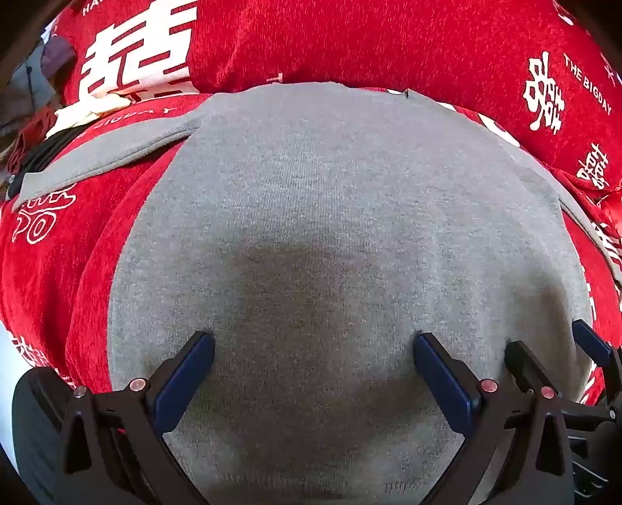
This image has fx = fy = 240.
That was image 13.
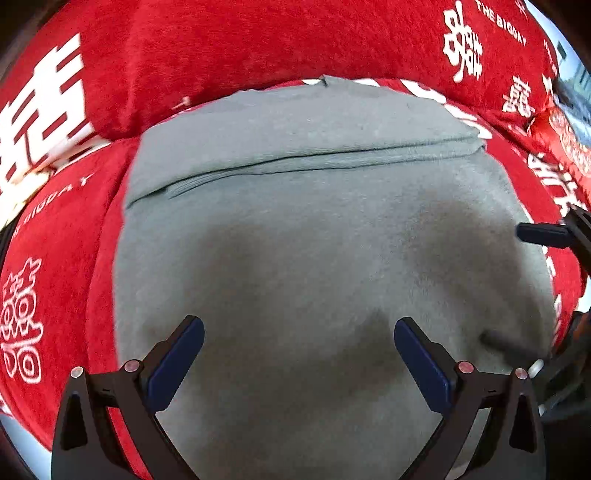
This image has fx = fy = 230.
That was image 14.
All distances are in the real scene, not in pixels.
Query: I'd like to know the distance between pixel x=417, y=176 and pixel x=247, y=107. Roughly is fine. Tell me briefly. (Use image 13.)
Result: ~7 inches
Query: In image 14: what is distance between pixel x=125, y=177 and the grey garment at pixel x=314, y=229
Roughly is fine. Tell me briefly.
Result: About 11 inches, straight-line.
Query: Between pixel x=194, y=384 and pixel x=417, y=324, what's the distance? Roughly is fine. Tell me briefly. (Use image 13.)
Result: ~4 inches
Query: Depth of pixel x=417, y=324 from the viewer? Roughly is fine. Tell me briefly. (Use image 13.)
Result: Around 4 inches.
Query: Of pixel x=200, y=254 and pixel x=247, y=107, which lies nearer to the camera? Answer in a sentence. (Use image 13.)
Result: Pretty sure it's pixel x=200, y=254.
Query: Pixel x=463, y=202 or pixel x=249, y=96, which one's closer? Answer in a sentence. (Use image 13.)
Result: That would be pixel x=463, y=202.
